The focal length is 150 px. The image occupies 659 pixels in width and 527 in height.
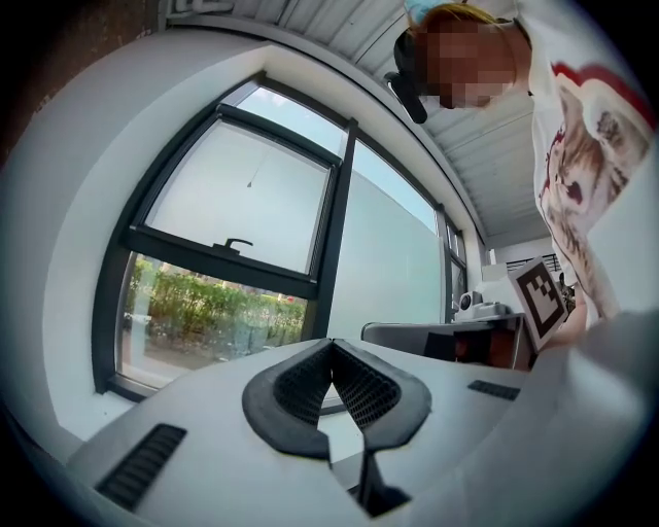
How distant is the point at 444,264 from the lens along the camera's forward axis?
1.717 metres

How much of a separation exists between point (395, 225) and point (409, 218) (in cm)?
30.9

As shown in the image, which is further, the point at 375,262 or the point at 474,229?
the point at 474,229

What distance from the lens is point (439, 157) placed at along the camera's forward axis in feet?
4.606

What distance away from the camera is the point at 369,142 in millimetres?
1304

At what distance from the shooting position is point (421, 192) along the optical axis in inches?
68.99

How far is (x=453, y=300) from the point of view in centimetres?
178.8

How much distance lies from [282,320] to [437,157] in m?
2.240

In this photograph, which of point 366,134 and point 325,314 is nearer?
point 325,314

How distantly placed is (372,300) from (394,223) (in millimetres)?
718

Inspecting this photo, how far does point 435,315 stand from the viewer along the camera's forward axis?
1.490 meters

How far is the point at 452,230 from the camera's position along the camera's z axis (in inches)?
93.37

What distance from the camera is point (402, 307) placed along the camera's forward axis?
1.157 meters

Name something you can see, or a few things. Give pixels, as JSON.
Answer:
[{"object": "window", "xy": [238, 227]}]

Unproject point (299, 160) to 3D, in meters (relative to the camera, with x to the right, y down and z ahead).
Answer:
(-0.194, -0.634, 0.845)

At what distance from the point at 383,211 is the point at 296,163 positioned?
0.776 meters

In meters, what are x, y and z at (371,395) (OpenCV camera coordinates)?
(0.020, 0.066, 0.062)

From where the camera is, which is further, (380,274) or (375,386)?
(380,274)
